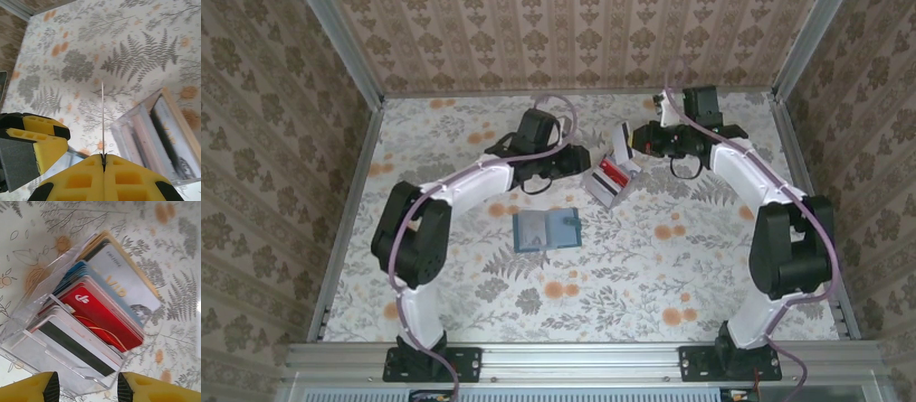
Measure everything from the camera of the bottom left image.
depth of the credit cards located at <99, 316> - 176 mm
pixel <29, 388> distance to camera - 71 mm
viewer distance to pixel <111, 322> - 181 mm
